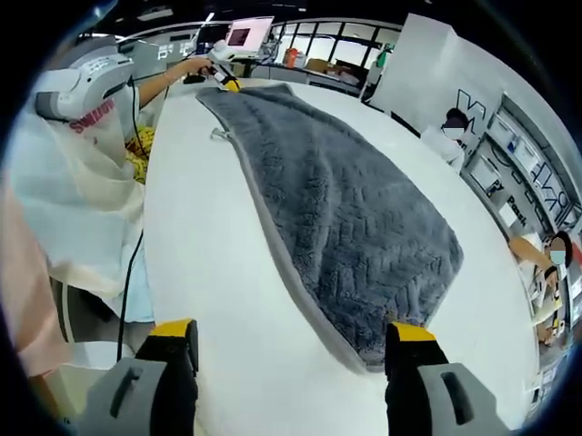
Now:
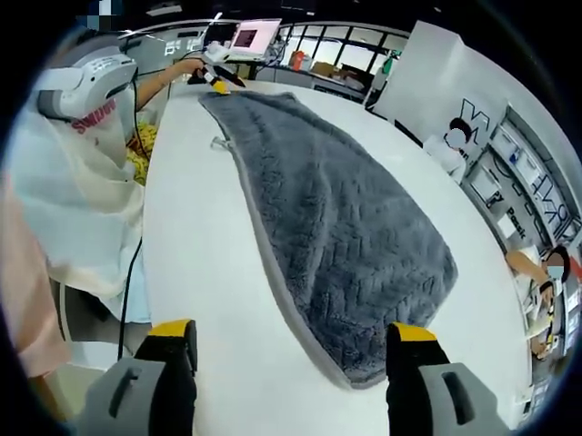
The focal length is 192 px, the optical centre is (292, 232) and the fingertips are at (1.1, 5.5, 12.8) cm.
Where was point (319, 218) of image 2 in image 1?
[323, 198]
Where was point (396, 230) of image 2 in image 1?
[400, 212]
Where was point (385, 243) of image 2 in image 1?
[390, 224]
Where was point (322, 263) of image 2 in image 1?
[328, 242]
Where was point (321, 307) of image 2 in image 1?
[330, 286]
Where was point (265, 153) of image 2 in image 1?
[265, 141]
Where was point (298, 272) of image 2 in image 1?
[305, 249]
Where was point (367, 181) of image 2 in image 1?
[368, 166]
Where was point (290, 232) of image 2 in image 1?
[294, 213]
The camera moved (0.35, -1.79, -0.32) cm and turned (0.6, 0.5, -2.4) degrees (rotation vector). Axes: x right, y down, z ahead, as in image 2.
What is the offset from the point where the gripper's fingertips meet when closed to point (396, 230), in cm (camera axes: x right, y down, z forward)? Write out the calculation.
Match in image 1: (400, 212)
Lens distortion: too large to triangulate
Estimated depth: about 25.8 cm
Right of the camera: about 15.7 cm
Down from the camera: about -0.4 cm
Offset = (right, down, depth) - fingertips = (15.7, -0.4, 25.8) - (1.1, 5.5, 12.8) = (14.6, -5.9, 13.0) cm
Between the fingers? no
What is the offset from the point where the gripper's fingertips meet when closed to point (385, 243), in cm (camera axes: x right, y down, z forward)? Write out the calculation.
Match in image 1: (390, 224)
Lens distortion: too large to triangulate
Estimated depth: about 23.2 cm
Right of the camera: about 12.2 cm
Down from the camera: about 1.4 cm
Offset = (right, down, depth) - fingertips = (12.2, 1.4, 23.2) - (1.1, 5.5, 12.8) = (11.1, -4.1, 10.4) cm
Between the fingers? no
